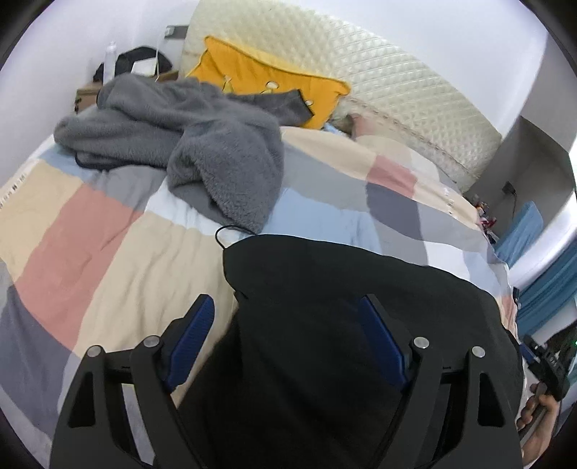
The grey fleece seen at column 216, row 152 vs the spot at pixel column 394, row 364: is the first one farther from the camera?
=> Yes
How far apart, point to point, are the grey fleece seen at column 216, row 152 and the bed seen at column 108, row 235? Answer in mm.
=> ~205 mm
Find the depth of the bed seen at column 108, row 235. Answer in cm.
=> ~24.7 cm
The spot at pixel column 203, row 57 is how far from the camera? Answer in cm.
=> ~61.0 cm
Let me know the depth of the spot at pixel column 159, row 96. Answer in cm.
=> ~36.9 cm
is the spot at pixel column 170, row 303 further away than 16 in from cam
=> No
